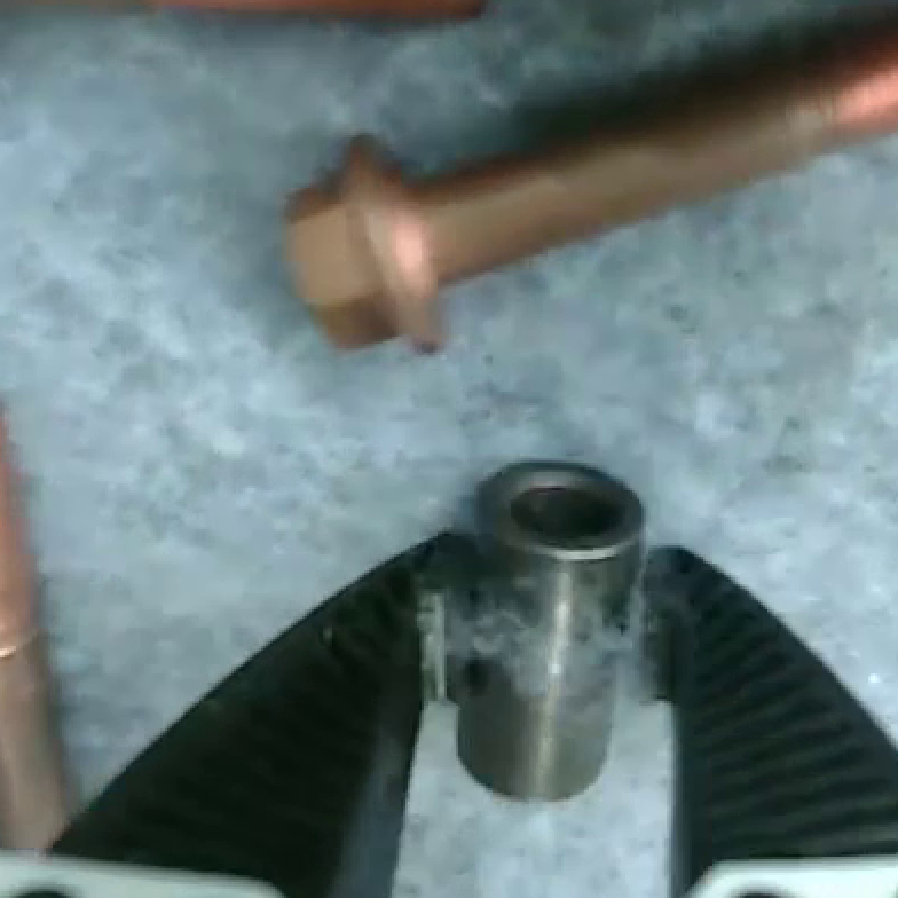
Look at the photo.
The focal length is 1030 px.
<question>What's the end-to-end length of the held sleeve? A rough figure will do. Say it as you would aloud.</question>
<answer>four centimetres</answer>
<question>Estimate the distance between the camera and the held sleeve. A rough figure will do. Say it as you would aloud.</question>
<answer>ten centimetres</answer>
